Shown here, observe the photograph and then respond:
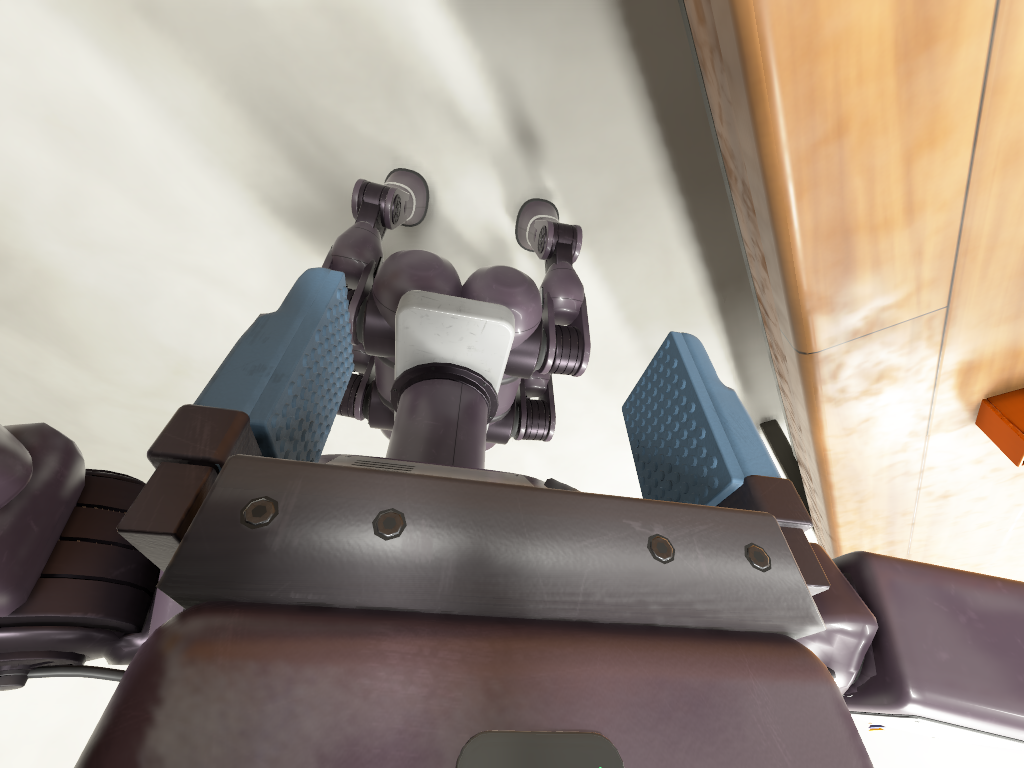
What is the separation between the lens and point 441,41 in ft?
2.771

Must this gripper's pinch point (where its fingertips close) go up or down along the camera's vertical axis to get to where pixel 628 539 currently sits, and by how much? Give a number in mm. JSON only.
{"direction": "down", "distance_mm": 36}

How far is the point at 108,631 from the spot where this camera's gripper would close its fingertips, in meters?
0.316

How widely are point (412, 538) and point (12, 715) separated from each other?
9.244 ft

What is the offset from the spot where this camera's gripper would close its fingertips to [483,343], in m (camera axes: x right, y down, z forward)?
(-0.043, -0.054, 0.525)

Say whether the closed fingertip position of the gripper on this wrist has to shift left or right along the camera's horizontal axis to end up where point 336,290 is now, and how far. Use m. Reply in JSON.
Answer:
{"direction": "left", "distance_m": 0.043}

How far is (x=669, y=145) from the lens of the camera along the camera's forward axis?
98.5cm

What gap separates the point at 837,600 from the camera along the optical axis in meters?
0.301

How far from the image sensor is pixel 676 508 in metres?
0.072

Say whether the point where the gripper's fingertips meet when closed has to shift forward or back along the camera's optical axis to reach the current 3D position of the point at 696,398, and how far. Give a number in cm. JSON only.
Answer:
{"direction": "back", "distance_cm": 2.4}

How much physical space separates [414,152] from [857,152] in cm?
95.8

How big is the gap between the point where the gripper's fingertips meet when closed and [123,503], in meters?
0.307

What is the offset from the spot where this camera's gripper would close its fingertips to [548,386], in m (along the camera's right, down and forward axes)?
(0.088, 0.017, 0.823)

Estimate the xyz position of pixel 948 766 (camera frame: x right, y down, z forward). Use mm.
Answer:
(3572, 3130, 3346)

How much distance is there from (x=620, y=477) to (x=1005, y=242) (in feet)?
6.257

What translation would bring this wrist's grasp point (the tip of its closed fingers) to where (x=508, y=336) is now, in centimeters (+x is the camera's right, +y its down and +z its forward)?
(-0.3, -6.4, 51.4)

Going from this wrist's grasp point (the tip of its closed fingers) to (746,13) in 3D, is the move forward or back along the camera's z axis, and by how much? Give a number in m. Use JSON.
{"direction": "forward", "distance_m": 0.091}

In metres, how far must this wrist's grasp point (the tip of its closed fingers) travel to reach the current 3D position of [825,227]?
0.311

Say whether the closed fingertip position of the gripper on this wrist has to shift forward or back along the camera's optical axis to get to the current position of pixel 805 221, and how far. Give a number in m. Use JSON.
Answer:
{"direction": "forward", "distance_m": 0.170}

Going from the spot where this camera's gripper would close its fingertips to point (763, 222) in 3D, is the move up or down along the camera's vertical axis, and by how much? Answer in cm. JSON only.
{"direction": "up", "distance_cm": 12.0}
